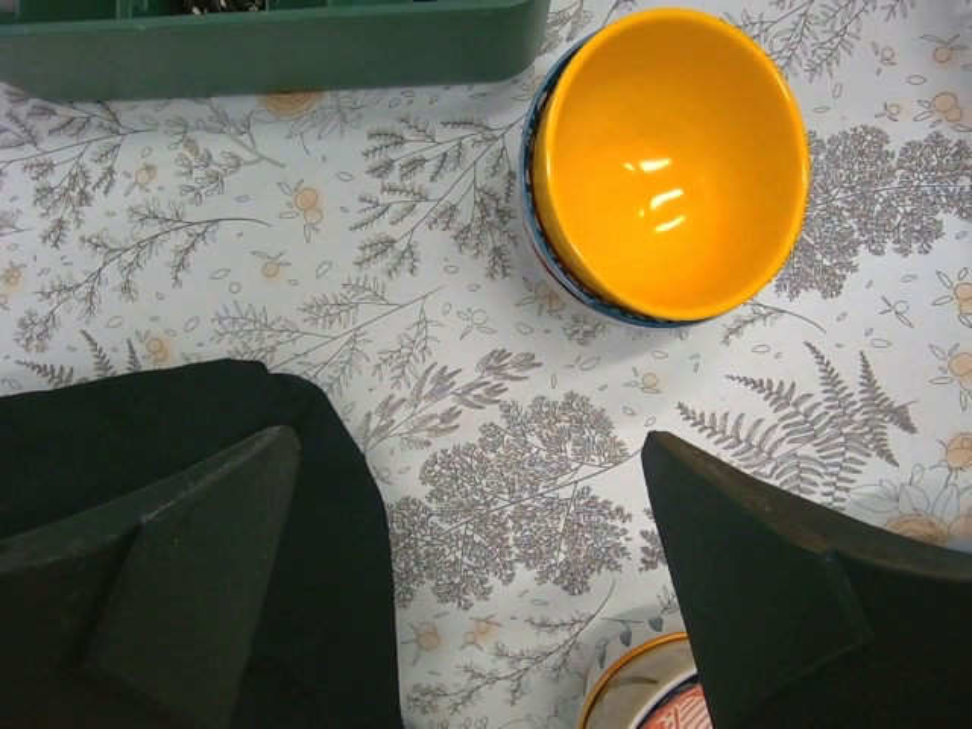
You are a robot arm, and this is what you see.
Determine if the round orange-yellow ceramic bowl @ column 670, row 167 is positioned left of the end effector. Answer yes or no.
No.
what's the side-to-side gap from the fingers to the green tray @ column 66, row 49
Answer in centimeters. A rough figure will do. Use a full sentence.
Lining my fingers up with the green tray @ column 66, row 49 takes a sideways move of 18 cm left.
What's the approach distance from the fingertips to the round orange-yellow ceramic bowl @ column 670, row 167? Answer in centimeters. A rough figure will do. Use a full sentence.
Along where the gripper points, the separation between its tips and the round orange-yellow ceramic bowl @ column 670, row 167 is 14 cm.
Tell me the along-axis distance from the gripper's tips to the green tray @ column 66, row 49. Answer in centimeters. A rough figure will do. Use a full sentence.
In the gripper's forward direction, the gap from the tips to the green tray @ column 66, row 49 measures 19 cm.
